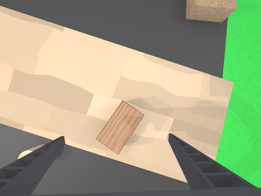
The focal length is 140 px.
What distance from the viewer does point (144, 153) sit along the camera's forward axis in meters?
0.26

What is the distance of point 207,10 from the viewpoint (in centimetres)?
26.3

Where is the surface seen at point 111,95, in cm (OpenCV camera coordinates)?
(-3.8, -0.4, 26.7)

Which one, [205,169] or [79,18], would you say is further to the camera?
[79,18]

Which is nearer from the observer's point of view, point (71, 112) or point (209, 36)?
point (71, 112)

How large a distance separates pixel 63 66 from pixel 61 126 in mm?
115

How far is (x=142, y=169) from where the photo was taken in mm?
257

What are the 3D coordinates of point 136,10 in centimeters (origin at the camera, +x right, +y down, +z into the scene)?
(1.3, -18.4, 28.8)

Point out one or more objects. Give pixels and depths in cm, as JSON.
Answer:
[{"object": "block", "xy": [120, 127], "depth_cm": 21.1}]

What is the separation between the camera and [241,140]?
110.4 cm

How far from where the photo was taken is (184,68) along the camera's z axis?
279 mm

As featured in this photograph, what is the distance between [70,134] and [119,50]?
0.19 metres

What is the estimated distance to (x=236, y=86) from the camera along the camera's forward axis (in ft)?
3.77

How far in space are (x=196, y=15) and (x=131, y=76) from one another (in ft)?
0.59

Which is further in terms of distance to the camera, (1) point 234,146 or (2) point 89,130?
(1) point 234,146

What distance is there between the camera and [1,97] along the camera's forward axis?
0.26 metres

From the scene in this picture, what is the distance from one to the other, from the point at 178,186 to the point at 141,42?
0.29 meters

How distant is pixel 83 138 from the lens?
257mm
